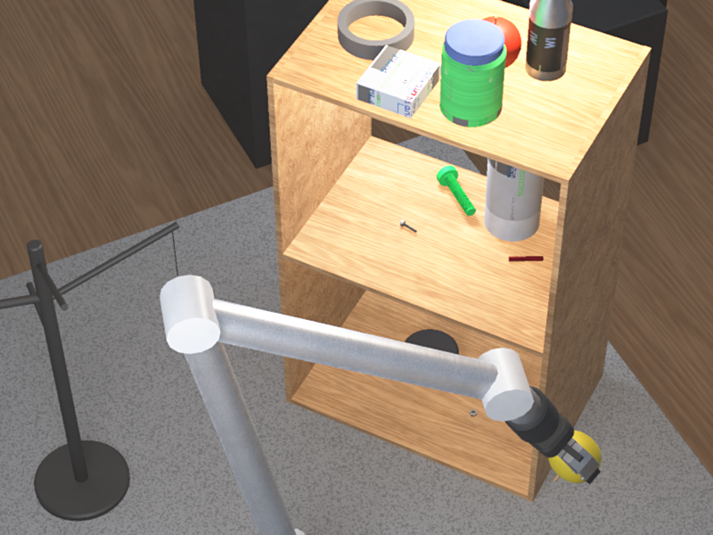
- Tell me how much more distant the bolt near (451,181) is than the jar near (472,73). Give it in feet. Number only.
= 1.4
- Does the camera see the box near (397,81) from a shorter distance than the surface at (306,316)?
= Yes.
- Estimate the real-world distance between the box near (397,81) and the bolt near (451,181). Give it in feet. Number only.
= 1.2
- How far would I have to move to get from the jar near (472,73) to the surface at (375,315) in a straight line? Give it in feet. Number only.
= 2.5
